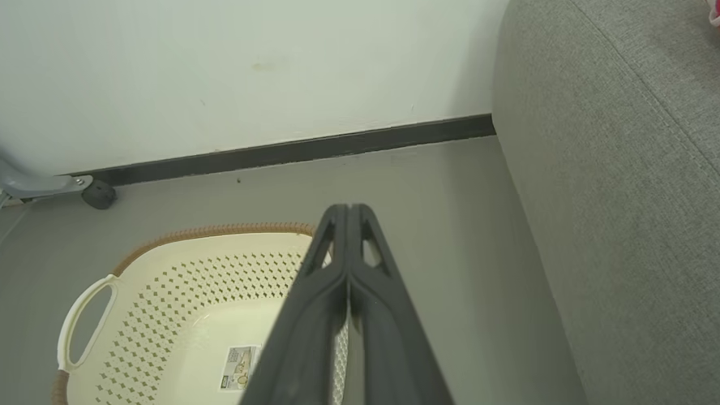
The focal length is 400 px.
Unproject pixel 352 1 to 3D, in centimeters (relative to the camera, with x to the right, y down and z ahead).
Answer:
(-1.1, -28.4, 56.4)

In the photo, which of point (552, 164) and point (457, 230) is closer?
point (552, 164)

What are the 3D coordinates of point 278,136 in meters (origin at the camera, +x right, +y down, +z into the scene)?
(-0.153, -0.125, 0.755)

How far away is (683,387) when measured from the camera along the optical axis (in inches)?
7.67

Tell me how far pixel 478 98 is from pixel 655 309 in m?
0.509

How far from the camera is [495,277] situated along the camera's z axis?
0.531m

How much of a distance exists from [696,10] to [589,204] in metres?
0.142

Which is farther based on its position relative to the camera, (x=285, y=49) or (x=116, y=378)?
(x=285, y=49)

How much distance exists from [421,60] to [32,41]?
2.068 feet

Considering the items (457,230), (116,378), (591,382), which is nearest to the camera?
(591,382)

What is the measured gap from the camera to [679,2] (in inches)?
10.51

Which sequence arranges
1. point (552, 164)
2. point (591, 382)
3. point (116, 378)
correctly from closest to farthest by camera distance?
1. point (591, 382)
2. point (552, 164)
3. point (116, 378)

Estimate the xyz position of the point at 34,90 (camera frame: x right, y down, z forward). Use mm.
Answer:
(-587, -202, 716)

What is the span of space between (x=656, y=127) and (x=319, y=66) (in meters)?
0.507

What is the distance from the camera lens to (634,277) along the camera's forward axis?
0.763 feet

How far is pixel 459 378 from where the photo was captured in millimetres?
458

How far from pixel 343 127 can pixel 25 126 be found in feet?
2.059

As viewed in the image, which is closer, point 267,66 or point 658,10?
point 658,10

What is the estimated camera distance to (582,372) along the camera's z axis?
32.1 centimetres

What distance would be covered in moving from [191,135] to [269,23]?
0.942ft

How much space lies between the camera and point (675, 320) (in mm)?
200

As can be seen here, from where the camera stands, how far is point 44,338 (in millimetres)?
639

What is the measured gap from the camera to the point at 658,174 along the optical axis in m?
0.221
